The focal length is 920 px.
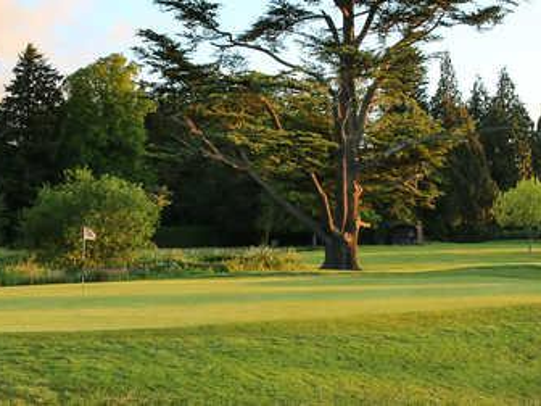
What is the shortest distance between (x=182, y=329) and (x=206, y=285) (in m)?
8.26

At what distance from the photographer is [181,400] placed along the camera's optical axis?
8402 millimetres

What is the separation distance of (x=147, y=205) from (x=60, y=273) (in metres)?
4.33

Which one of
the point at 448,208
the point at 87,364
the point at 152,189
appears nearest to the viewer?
the point at 87,364

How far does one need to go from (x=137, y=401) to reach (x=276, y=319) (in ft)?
11.0

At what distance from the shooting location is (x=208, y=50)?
30.9 m

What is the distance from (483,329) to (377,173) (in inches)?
858

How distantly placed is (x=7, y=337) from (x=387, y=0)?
22891 millimetres

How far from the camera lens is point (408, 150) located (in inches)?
1271

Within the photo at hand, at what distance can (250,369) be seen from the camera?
9361 millimetres

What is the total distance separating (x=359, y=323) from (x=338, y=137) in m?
21.2

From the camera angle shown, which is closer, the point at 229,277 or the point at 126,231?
the point at 229,277

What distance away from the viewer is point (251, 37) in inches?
1218

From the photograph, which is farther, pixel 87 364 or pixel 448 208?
pixel 448 208

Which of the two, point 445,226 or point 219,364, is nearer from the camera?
point 219,364

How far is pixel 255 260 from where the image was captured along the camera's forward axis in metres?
31.5

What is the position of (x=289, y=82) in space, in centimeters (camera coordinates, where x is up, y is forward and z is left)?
(385, 2950, -60)

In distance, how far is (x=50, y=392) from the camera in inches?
332

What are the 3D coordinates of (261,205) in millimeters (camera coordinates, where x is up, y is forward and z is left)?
(-167, 63873, 598)

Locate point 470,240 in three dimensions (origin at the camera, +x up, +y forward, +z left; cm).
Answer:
(-310, 7425, -1638)

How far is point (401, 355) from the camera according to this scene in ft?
33.7

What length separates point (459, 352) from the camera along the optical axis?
10.5m

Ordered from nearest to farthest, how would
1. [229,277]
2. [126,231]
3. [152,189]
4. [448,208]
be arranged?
1. [229,277]
2. [126,231]
3. [152,189]
4. [448,208]
